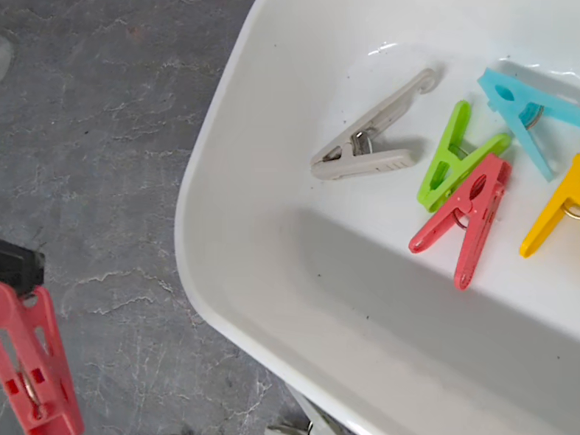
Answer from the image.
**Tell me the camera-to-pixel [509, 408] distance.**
18 cm.

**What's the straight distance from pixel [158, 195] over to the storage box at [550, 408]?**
28 cm.

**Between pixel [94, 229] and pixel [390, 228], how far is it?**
25 cm.

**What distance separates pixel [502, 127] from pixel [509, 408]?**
11 cm.

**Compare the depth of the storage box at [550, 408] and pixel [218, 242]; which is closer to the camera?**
The storage box at [550, 408].

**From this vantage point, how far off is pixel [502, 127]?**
21 cm.

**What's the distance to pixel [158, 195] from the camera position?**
37 cm.

